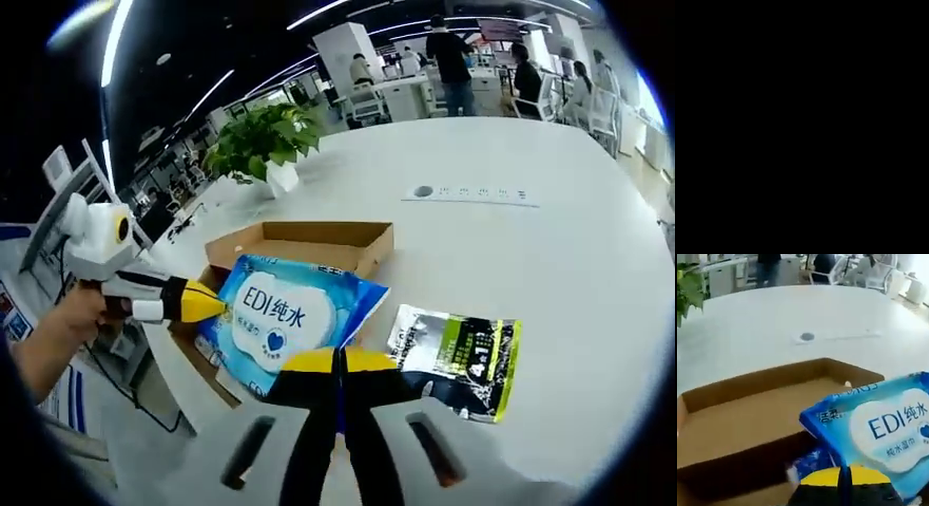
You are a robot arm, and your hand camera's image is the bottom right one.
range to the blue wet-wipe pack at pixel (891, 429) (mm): 125
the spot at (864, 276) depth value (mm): 2383
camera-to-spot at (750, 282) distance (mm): 2411
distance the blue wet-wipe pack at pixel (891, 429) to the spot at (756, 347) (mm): 391
